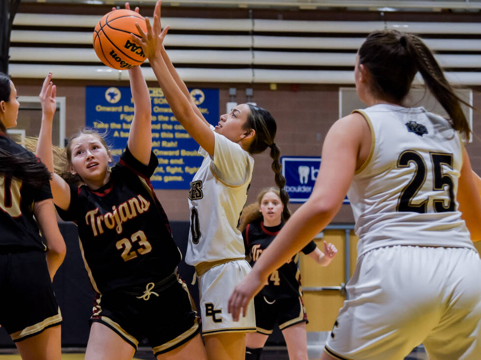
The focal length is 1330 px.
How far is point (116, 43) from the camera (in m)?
6.95
